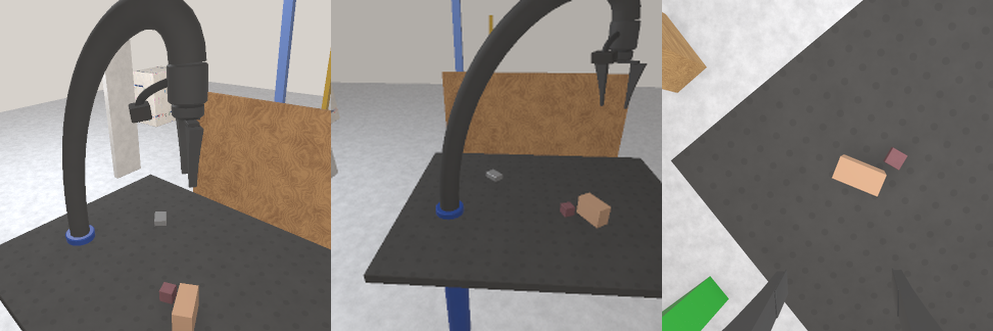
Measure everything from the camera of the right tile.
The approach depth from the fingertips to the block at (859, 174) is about 0.29 m.
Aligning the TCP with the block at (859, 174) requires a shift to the right.
